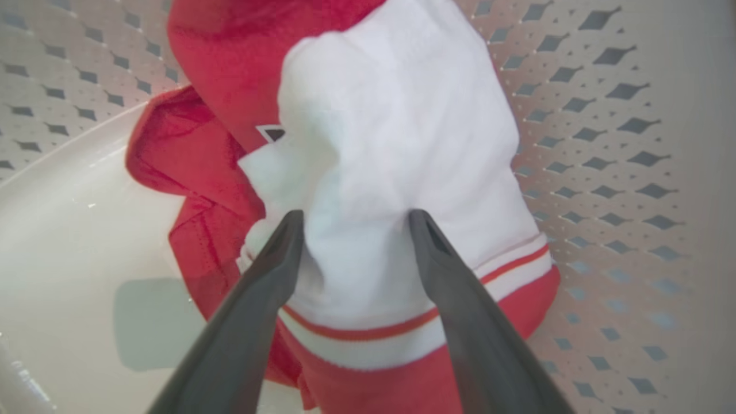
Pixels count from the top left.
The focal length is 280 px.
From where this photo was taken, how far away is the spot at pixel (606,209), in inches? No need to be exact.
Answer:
I'd estimate 4 in.
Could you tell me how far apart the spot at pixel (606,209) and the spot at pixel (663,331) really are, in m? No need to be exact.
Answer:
approx 0.05 m
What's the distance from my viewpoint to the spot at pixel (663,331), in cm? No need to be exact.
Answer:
The camera is 9 cm from the spot at pixel (663,331).
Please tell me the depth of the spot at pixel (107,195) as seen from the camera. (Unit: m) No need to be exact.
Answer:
Around 0.14 m.
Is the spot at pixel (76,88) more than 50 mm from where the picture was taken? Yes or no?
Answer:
Yes
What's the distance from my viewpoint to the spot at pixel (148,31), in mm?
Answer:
Somewhere near 99 mm.
